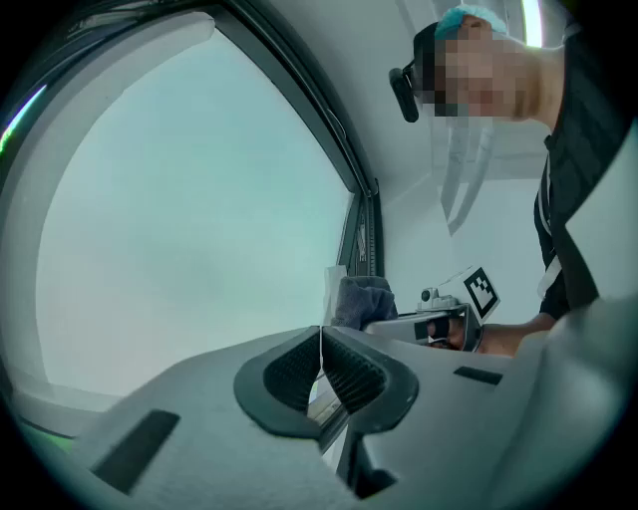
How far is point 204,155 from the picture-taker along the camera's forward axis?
18.6 centimetres

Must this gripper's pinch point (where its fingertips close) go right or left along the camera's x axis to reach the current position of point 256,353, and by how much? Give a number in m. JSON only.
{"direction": "left", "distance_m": 0.040}

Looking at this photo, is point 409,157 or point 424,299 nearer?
point 424,299

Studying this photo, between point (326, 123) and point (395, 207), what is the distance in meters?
0.439

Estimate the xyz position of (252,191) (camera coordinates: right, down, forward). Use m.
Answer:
(-0.134, -0.123, 0.276)

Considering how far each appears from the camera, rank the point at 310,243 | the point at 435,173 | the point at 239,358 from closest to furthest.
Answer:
the point at 239,358
the point at 310,243
the point at 435,173

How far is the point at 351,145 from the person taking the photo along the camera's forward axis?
42.8 cm

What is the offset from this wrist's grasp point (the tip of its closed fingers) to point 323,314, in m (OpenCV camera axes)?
(0.006, 0.158, 0.385)

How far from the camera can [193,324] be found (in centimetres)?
18.9

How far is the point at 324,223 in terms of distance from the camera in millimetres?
514

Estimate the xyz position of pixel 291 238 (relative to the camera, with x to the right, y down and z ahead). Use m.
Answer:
(-0.072, -0.037, 0.384)

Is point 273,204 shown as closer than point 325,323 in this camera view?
Yes

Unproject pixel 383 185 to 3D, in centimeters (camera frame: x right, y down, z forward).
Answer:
(31.6, -33.3, 67.6)

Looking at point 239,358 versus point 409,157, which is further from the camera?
point 409,157

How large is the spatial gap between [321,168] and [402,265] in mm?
455

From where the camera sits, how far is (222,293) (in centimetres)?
23.6

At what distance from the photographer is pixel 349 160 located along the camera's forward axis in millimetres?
477

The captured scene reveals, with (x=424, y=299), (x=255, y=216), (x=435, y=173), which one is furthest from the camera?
(x=435, y=173)

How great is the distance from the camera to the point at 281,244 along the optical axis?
1.162 ft

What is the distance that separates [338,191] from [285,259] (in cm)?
38.2

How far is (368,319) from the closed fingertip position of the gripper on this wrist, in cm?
7.4

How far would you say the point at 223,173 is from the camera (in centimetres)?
22.0

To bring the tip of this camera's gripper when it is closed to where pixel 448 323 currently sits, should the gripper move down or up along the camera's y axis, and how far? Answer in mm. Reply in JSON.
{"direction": "down", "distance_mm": 31}

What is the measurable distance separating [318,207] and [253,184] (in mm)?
241

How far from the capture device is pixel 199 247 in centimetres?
20.1

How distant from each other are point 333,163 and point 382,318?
0.557m

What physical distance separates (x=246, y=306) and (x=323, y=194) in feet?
1.352
